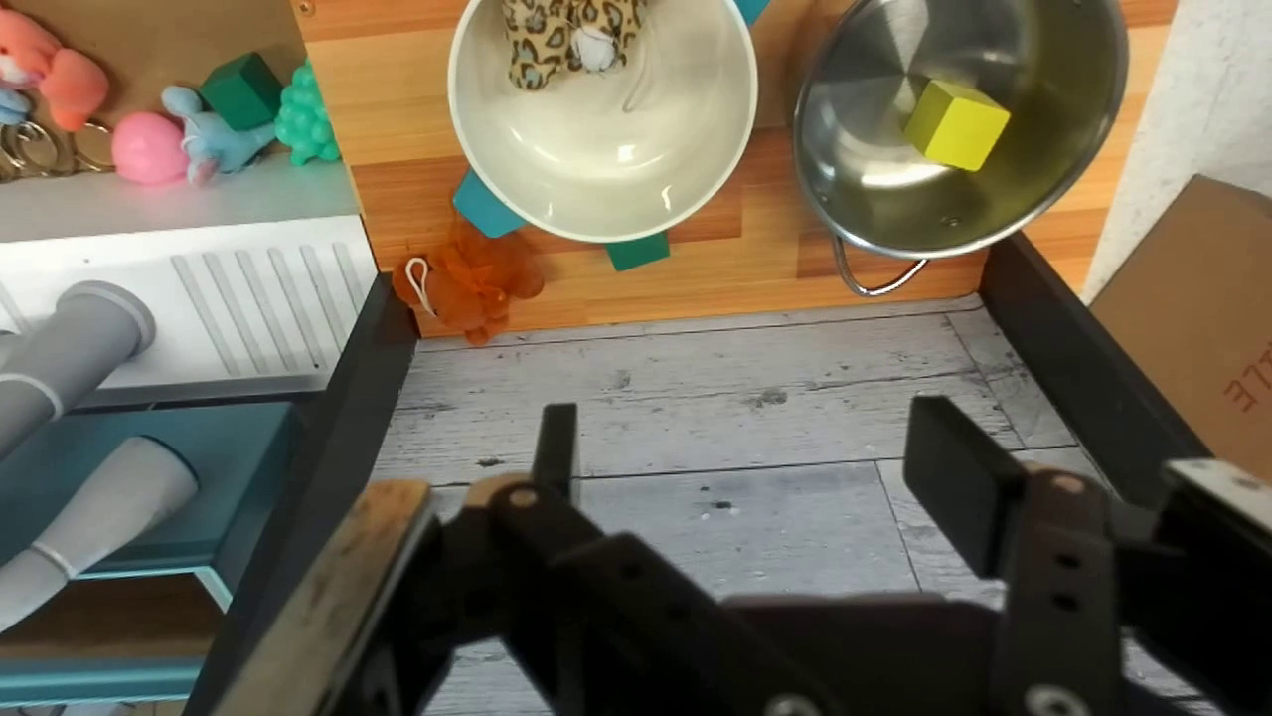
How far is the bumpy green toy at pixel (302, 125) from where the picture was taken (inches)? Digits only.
16.5
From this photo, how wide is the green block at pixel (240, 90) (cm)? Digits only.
3.9
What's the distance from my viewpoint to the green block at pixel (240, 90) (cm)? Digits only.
41.3
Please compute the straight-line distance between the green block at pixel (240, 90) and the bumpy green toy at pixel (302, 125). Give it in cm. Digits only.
3.7
